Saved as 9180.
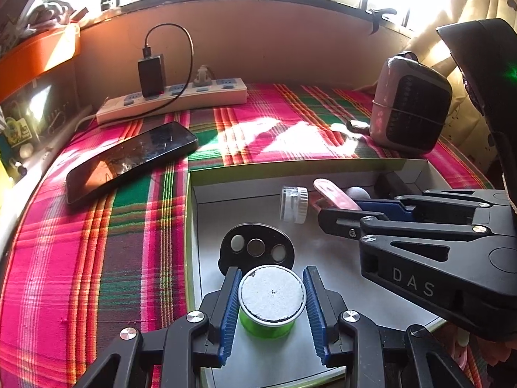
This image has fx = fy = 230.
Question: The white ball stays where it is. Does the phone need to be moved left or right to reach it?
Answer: right

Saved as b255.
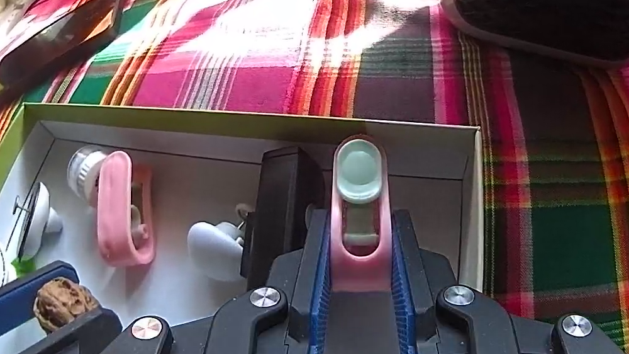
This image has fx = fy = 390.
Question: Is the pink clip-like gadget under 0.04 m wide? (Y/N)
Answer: Y

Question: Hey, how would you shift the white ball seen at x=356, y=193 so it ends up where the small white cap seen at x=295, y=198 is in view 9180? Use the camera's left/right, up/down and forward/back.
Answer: left: 0.052 m, down: 0.006 m and back: 0.015 m

